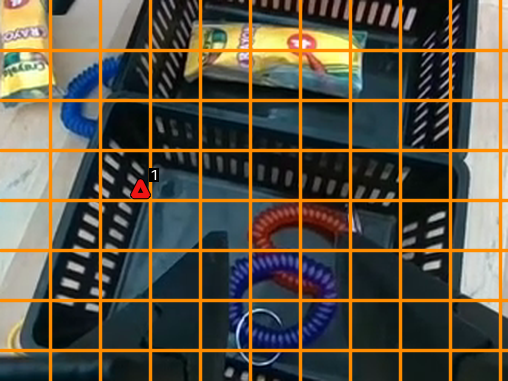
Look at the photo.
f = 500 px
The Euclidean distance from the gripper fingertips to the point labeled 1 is 15 cm.
